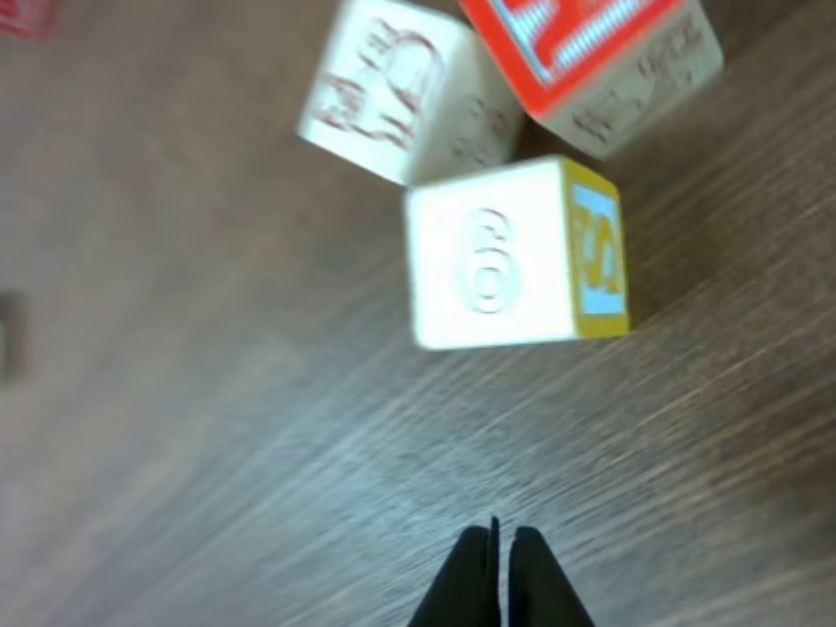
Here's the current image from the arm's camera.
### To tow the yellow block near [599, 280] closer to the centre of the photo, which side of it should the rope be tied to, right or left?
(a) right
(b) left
b

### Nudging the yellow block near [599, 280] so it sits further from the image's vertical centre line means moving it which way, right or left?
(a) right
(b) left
a

